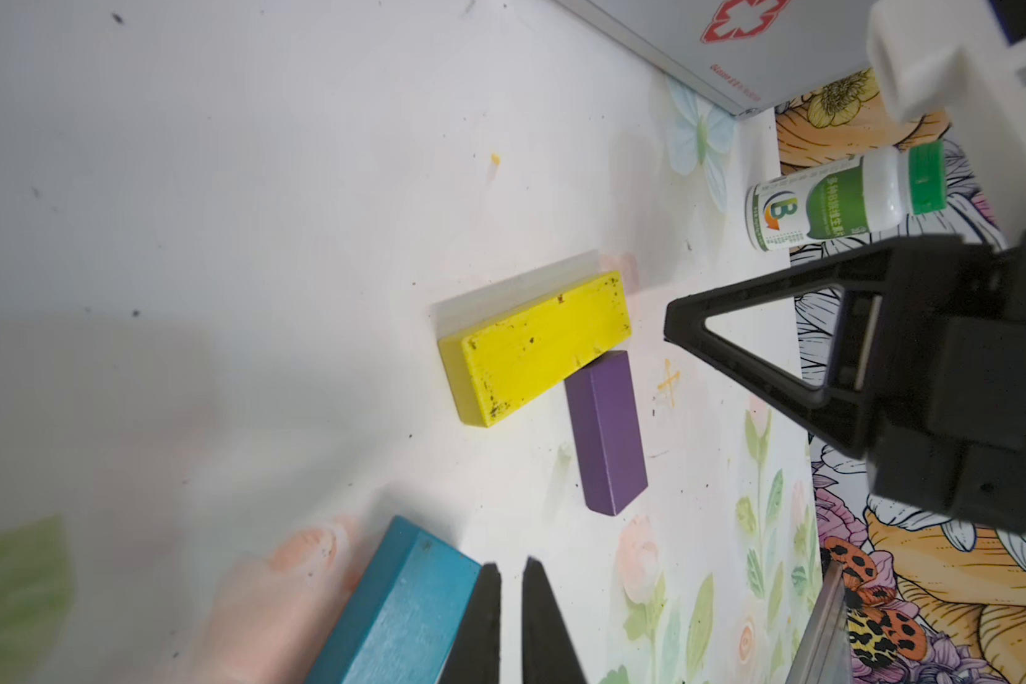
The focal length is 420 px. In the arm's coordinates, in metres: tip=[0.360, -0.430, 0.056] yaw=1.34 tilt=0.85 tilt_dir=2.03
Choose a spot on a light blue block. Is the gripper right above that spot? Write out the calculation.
Light blue block: at (374, 671)
Spot straight below the gripper: (441, 543)
Error right in the picture: about -0.020 m
Error up in the picture: about -0.025 m
Picture right, in the arm's axes = (cos(yaw), sin(yaw)) = (cos(1.34), sin(1.34)) = (0.229, 0.973)
Picture up, in the arm's axes = (-sin(yaw), cos(yaw)) = (-0.973, 0.229)
Move = error right * picture right + error up * picture up = -0.020 * (0.229, 0.973) + (-0.025) * (-0.973, 0.229) = (0.020, -0.025) m
Target = tip + move = (0.360, -0.430) + (0.020, -0.025) = (0.380, -0.455) m
Length of the move = sqrt(0.020^2 + (-0.025)^2) = 0.032 m
Lined up (within 0.02 m)? 0.032 >= 0.02, so no
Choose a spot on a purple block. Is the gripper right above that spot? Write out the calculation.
Purple block: at (600, 396)
Spot straight below the gripper: (441, 543)
Error right in the picture: about 0.075 m
Error up in the picture: about 0.036 m
Picture right, in the arm's axes = (cos(yaw), sin(yaw)) = (cos(1.34), sin(1.34)) = (0.229, 0.973)
Picture up, in the arm's axes = (-sin(yaw), cos(yaw)) = (-0.973, 0.229)
Move = error right * picture right + error up * picture up = 0.075 * (0.229, 0.973) + 0.036 * (-0.973, 0.229) = (-0.018, 0.081) m
Target = tip + move = (0.360, -0.430) + (-0.018, 0.081) = (0.342, -0.349) m
Length of the move = sqrt((-0.018)^2 + 0.081^2) = 0.083 m
Lined up (within 0.02 m)? 0.083 >= 0.02, so no
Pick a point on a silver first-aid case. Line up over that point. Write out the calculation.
Silver first-aid case: at (753, 48)
Spot straight below the gripper: (441, 543)
Error right in the picture: about 0.183 m
Error up in the picture: about 0.210 m
Picture right, in the arm's axes = (cos(yaw), sin(yaw)) = (cos(1.34), sin(1.34)) = (0.229, 0.973)
Picture up, in the arm's axes = (-sin(yaw), cos(yaw)) = (-0.973, 0.229)
Move = error right * picture right + error up * picture up = 0.183 * (0.229, 0.973) + 0.210 * (-0.973, 0.229) = (-0.162, 0.226) m
Target = tip + move = (0.360, -0.430) + (-0.162, 0.226) = (0.198, -0.204) m
Length of the move = sqrt((-0.162)^2 + 0.226^2) = 0.278 m
Lined up already (within 0.02 m)? 0.278 >= 0.02, so no
